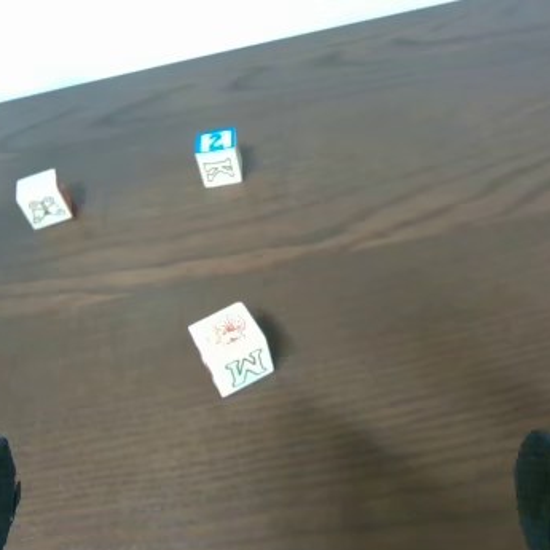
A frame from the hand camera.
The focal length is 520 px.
Query: Along the viewing direction, how far away is the white cube seen at (219, 158) in inches? Spell it out.
Result: Fifteen inches
Query: 0.5 inches of clearance, enough for the white cube seen at (219, 158)? Answer yes or no.
Result: No
